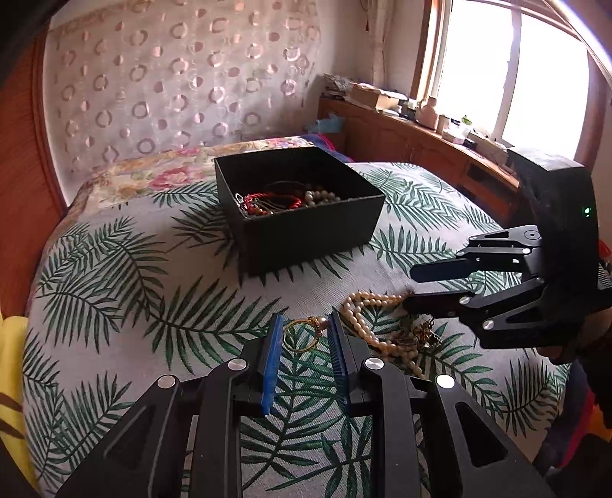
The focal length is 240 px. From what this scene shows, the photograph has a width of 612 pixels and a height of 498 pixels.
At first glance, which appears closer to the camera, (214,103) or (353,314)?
(353,314)

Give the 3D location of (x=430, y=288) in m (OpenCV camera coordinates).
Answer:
(0.117, 0.026, 0.198)

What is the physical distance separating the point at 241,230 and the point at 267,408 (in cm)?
12.1

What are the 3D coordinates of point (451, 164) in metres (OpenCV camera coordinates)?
(0.835, -0.547, 1.076)

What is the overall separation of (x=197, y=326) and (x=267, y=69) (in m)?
2.10

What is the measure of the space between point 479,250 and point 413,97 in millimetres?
2006

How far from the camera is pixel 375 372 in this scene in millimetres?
70

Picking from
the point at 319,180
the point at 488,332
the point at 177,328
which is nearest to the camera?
the point at 488,332

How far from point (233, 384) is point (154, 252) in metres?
0.18

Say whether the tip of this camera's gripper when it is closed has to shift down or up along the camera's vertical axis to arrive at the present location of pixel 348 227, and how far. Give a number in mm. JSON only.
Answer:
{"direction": "up", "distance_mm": 64}

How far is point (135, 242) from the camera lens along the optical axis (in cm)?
20.1

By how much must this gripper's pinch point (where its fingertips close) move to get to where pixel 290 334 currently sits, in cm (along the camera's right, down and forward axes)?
(-1.0, 1.6, 2.6)

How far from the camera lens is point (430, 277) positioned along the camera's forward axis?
0.602 ft

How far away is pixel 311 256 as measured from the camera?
20.5 cm

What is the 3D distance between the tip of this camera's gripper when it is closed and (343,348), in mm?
46

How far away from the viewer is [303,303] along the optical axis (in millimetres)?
176

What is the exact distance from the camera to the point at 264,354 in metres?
0.09

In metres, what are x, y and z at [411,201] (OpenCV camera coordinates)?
(0.156, -0.087, 0.314)

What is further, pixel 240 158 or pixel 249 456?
pixel 240 158

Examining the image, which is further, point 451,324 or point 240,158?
point 240,158

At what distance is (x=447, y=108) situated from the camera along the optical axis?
132.9 cm

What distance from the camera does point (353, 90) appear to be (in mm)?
1510

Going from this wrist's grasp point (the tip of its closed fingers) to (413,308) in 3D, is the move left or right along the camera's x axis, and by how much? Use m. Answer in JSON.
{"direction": "right", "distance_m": 0.081}

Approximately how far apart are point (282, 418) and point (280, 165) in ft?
0.83

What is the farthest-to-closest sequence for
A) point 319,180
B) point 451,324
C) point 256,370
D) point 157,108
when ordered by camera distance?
point 157,108 → point 319,180 → point 451,324 → point 256,370

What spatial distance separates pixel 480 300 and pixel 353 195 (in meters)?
0.16

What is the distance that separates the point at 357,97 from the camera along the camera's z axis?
1513 mm
